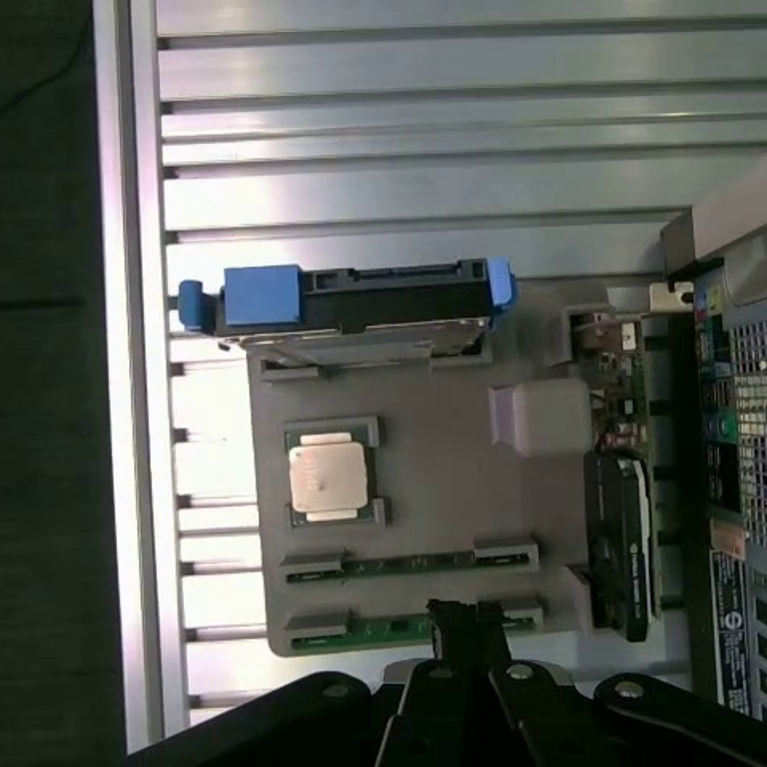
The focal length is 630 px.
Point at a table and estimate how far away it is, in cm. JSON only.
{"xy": [405, 162], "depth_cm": 38.6}
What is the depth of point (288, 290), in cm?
22.2
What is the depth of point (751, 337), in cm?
30.9
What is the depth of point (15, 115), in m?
1.22
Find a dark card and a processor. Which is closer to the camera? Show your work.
Dark card: at (623, 544), depth ≈ 30.4 cm
Processor: at (325, 476), depth ≈ 35.7 cm
Compare the depths: 30.4 < 35.7
Closer to the camera: dark card
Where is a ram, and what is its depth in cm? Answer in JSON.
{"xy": [350, 630], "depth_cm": 35.7}
